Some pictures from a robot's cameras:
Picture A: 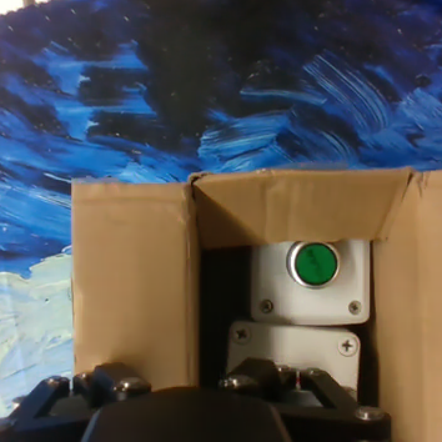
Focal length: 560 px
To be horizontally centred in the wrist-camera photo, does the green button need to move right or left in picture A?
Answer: Left.
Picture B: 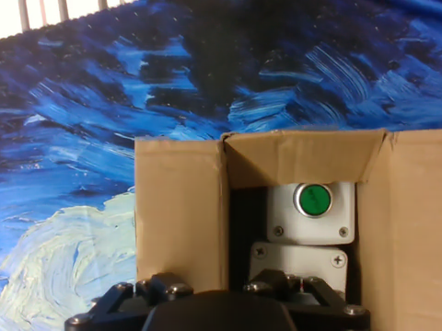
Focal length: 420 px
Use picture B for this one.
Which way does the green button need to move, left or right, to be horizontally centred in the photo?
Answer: Left.
